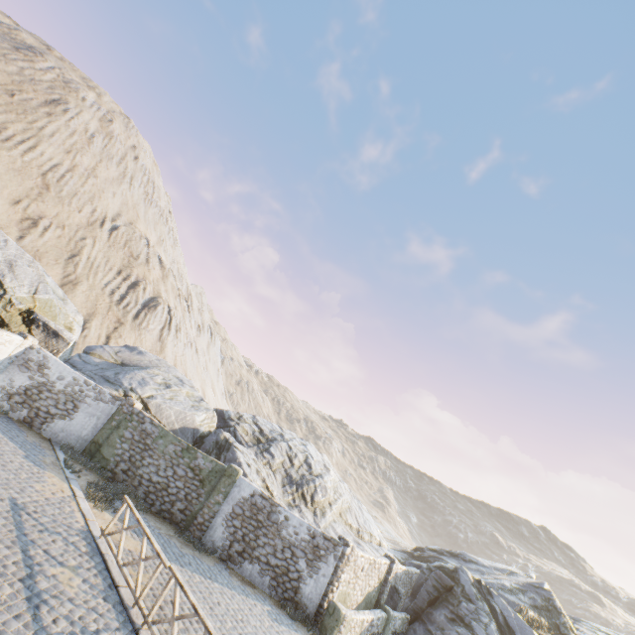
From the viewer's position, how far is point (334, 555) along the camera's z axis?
13656 millimetres

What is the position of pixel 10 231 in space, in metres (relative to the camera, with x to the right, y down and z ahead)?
(-31.95, -8.93, 33.03)

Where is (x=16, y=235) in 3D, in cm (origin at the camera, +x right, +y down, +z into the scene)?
(-3174, -863, 3347)

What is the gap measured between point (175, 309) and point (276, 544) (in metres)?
46.6

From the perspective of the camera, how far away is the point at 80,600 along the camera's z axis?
725 cm

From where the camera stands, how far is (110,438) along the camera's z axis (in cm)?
1523

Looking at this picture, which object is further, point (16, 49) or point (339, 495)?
point (16, 49)

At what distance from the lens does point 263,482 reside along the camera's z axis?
58.7 ft

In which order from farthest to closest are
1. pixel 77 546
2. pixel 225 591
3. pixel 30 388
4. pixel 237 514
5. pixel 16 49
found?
pixel 16 49 > pixel 30 388 > pixel 237 514 > pixel 225 591 > pixel 77 546

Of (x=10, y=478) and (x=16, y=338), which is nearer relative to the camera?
(x=10, y=478)

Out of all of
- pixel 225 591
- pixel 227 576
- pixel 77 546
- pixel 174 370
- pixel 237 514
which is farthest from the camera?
pixel 174 370

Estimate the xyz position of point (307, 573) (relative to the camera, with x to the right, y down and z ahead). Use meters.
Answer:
(-0.44, 10.79, 13.36)

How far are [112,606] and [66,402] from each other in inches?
433

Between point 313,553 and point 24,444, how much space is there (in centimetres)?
1276

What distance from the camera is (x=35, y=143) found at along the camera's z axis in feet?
140

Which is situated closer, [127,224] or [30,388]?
[30,388]

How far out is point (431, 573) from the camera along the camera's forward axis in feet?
64.5

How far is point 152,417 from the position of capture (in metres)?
16.0

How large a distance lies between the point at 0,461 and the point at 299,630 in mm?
12076

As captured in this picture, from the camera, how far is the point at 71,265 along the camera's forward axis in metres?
37.7

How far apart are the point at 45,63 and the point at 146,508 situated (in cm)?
7725

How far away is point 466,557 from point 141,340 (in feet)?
135

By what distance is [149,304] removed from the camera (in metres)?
45.4
